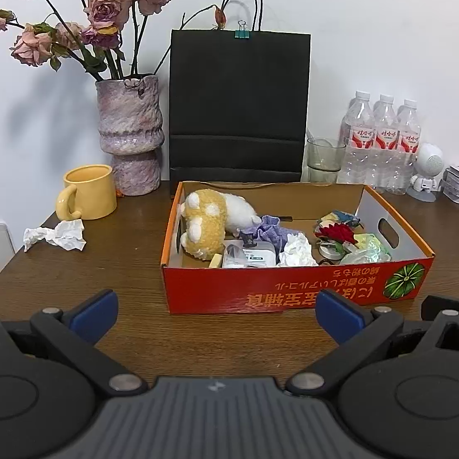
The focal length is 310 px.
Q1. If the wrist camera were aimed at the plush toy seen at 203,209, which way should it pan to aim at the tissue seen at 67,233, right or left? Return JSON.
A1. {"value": "left"}

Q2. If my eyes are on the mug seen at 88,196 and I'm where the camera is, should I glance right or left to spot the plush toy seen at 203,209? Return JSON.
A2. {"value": "right"}

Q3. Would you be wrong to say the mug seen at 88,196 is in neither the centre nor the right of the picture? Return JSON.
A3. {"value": "no"}

